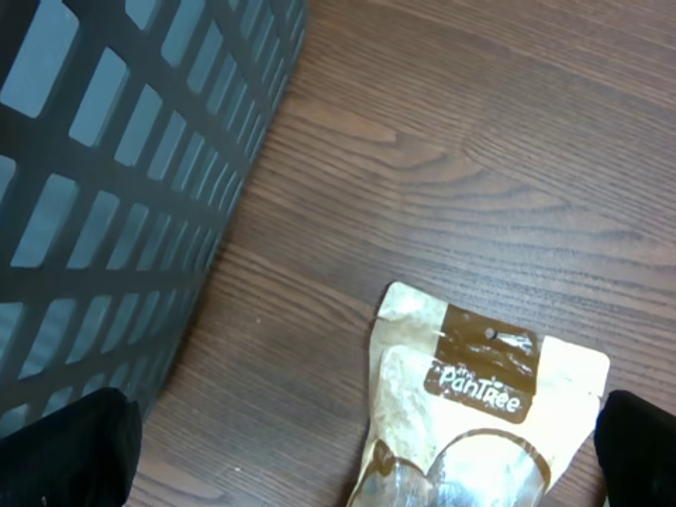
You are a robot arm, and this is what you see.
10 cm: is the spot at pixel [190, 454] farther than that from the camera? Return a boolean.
true
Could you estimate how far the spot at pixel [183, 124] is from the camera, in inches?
approx. 7.5 in
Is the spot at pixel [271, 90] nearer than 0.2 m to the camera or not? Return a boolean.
false
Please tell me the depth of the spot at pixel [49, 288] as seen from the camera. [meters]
approx. 0.145 m
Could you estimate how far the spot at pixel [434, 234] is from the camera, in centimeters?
approx. 32.5 cm
